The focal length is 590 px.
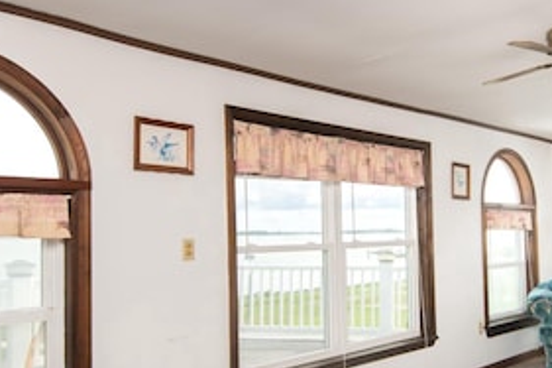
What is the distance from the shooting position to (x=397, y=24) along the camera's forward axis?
2.98 meters

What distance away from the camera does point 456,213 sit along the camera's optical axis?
5.04 meters

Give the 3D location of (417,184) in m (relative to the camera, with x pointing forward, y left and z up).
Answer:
(4.67, -1.15, 0.00)

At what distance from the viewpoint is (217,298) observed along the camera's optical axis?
346 cm

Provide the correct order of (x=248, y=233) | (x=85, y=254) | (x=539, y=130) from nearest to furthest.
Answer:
(x=85, y=254), (x=248, y=233), (x=539, y=130)

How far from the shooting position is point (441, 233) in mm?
4866

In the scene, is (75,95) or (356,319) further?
(356,319)

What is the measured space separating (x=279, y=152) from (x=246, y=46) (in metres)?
0.74

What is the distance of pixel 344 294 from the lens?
417cm

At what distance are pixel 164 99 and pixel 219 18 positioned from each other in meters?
0.62

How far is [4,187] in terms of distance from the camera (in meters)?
2.85

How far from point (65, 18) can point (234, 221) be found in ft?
4.41

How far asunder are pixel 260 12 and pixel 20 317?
5.88 feet

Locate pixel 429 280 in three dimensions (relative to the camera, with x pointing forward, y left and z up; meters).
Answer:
(4.65, -1.26, -0.79)

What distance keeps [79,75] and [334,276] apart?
2069 millimetres

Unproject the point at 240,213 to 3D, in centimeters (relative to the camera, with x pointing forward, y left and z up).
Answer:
(380, 20, -19)

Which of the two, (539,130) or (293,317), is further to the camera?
(539,130)

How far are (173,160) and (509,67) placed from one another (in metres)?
2.13

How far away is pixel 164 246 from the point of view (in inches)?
130

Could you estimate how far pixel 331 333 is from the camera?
4155 millimetres

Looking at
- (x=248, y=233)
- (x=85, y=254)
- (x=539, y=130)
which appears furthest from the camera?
(x=539, y=130)

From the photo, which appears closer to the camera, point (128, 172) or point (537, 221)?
point (128, 172)

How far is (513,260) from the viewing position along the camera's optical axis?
228 inches
